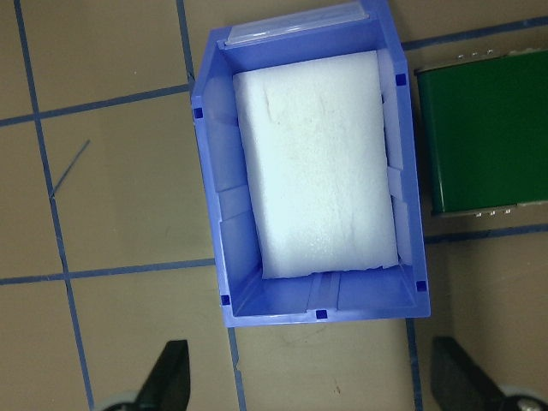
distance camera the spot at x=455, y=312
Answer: That's 497 millimeters.
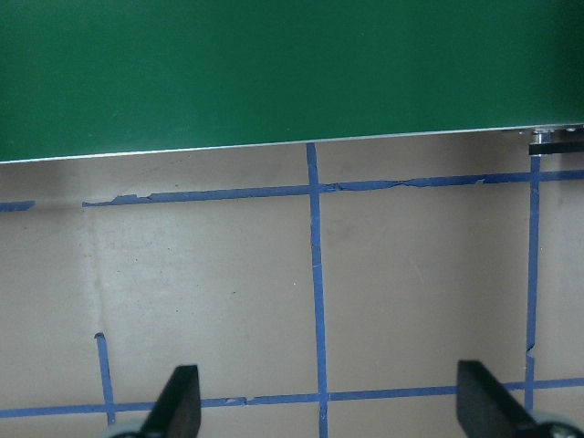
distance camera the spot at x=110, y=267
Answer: That's 468 millimeters.
